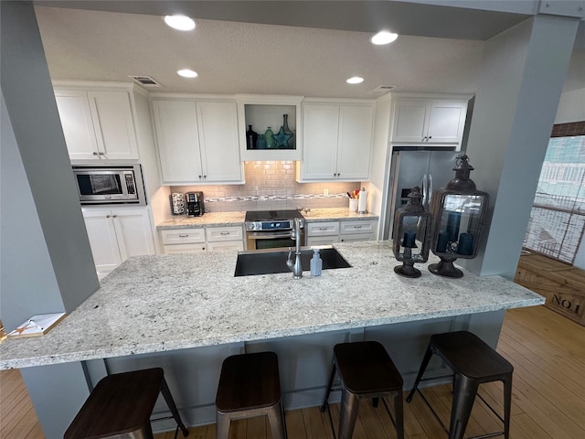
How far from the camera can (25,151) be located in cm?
89

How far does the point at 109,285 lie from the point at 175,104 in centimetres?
232

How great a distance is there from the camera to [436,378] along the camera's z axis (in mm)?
1689

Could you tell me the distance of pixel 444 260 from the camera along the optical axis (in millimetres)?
1413

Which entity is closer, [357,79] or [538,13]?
[538,13]

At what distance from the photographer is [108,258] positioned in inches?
110

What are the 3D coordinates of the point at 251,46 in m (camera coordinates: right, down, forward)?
(-0.28, -1.20, 1.60)

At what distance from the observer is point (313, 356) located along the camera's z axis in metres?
1.46

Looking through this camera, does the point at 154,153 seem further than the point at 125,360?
Yes

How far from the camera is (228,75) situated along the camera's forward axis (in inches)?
85.1

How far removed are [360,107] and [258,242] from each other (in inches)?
89.4

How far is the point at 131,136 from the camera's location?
251 cm

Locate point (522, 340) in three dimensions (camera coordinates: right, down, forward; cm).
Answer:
(217, 114, 218)

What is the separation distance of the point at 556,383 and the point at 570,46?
2292 mm

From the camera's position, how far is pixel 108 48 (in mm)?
1618

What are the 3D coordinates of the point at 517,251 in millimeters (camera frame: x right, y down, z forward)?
(1390, 200, 1424)

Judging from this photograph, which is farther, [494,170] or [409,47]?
[409,47]

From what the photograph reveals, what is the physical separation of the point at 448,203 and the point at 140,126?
2.99 m

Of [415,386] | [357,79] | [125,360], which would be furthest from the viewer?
[357,79]

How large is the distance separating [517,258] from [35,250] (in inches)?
99.7

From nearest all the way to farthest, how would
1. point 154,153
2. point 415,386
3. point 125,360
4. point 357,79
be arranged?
point 125,360 < point 415,386 < point 357,79 < point 154,153

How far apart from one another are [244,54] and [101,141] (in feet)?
6.20

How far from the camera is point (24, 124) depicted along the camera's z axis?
894mm
